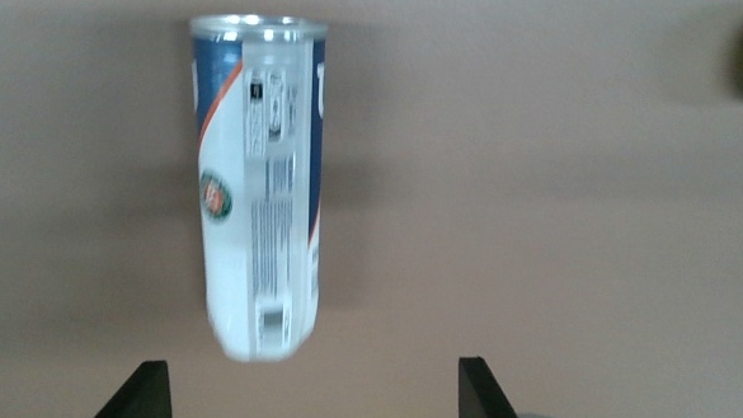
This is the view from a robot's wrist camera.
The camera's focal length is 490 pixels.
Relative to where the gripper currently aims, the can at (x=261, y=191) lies 3.5 cm to the left and 4.6 cm up.
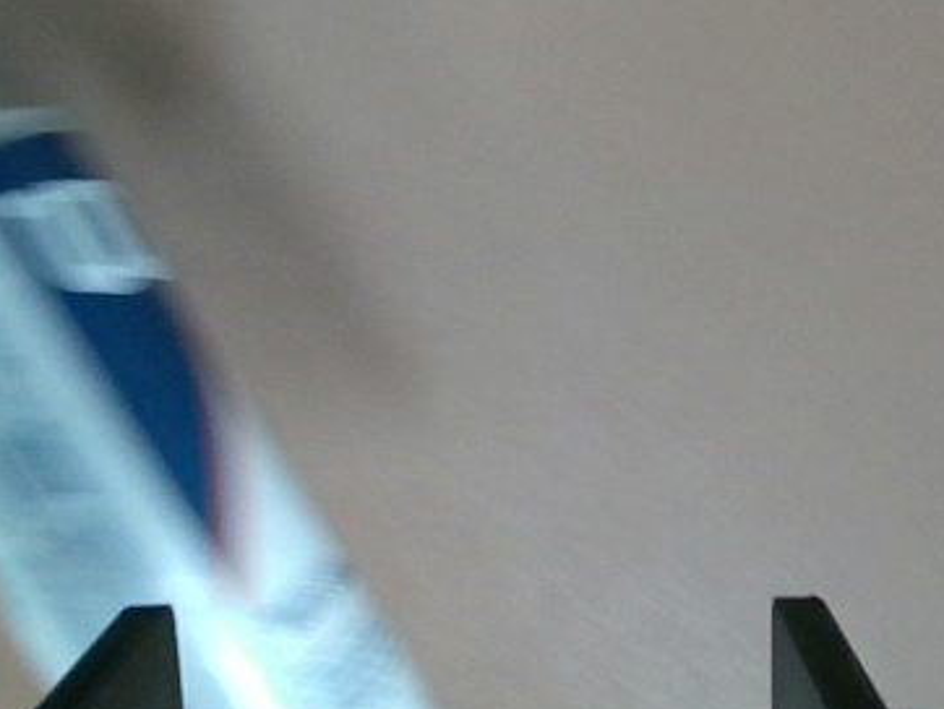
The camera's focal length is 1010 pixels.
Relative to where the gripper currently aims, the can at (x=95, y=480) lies 8.8 cm to the left and 0.2 cm up.
